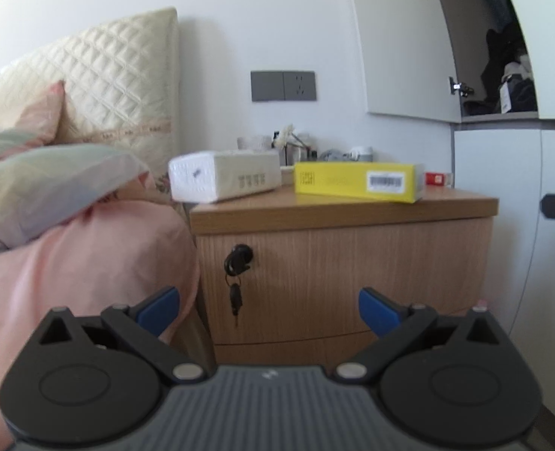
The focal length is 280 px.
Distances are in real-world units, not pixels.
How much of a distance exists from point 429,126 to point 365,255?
657 mm

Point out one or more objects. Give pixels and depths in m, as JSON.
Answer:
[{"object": "cream quilted headboard", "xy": [124, 72], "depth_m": 0.482}]

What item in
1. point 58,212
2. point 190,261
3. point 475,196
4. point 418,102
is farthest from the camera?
point 418,102

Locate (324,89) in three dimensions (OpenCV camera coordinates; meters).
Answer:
(0.128, -0.362, 0.674)

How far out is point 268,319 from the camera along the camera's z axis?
12.04 inches

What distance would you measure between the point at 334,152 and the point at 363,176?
367mm

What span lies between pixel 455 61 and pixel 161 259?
3.253ft

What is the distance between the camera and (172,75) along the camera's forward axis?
21.50 inches

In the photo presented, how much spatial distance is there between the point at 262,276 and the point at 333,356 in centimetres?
14.8

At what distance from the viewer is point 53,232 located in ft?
0.734

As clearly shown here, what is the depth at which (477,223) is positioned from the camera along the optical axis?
302mm

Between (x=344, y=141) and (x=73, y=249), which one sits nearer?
(x=73, y=249)

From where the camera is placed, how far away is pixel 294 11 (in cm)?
60.7

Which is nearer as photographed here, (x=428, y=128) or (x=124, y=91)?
(x=124, y=91)

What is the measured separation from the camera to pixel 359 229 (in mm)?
288

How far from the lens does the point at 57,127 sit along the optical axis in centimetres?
47.2

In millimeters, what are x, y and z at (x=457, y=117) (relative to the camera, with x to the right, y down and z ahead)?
(574, -343, 699)

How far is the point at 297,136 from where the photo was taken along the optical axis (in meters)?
0.643
